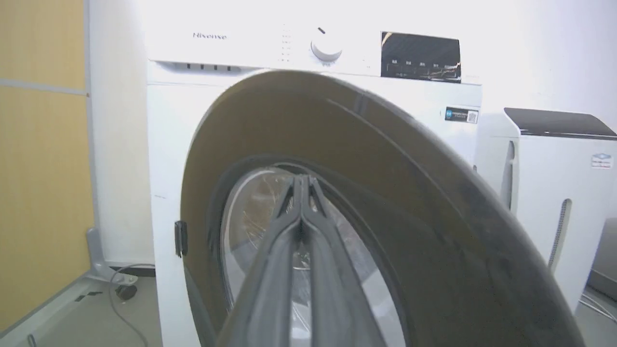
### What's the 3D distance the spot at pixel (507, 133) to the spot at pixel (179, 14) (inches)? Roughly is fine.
Measured point to point, the spot at pixel (507, 133) and the spot at pixel (179, 14) are 34 inches apart.

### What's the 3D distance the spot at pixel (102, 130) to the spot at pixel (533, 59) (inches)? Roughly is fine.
Measured point to point, the spot at pixel (102, 130) and the spot at pixel (533, 59) are 68 inches apart.

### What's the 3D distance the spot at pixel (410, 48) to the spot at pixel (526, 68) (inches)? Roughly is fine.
Measured point to point, the spot at pixel (410, 48) and the spot at pixel (526, 68) are 34 inches apart.

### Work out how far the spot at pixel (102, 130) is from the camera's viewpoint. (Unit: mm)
The camera is separated from the spot at pixel (102, 130) by 889 millimetres.

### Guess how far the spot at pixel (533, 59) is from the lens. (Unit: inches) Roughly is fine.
Along the camera's viewing axis, the spot at pixel (533, 59) is 35 inches out.

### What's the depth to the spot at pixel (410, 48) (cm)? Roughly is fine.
The spot at pixel (410, 48) lies at roughly 43 centimetres from the camera.

